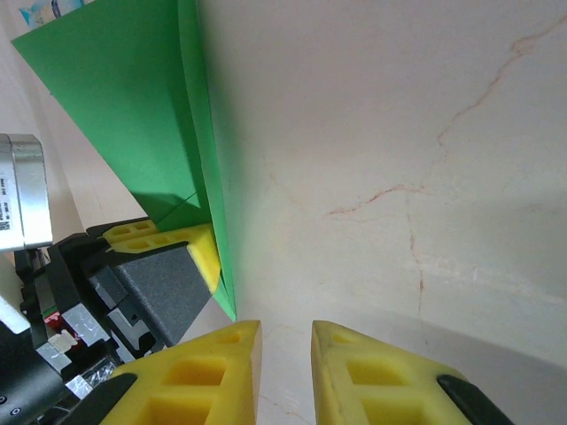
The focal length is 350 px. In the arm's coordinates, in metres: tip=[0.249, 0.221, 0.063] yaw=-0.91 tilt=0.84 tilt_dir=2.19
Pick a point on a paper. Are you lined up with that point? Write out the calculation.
Paper: pixel (120, 64)
Spot straight below the gripper: (396, 264)
Error right in the image ≈ -0.118 m
Error up in the image ≈ 0.065 m
Image right, in the arm's axes = (cos(yaw), sin(yaw)) = (cos(-0.91), sin(-0.91)) = (0.614, -0.790)
Image up, in the arm's axes = (-sin(yaw), cos(yaw)) = (0.790, 0.614)
Move = error right · image right + error up · image up = -0.118 · (0.614, -0.790) + 0.065 · (0.790, 0.614) = (-0.021, 0.133) m
New position = tip + move = (0.249, 0.221) + (-0.021, 0.133) = (0.228, 0.354) m
Distance to move = √((-0.021)² + 0.133²) = 0.135 m
Lined up (within 0.02 m)? 0.135 ≥ 0.02, so no
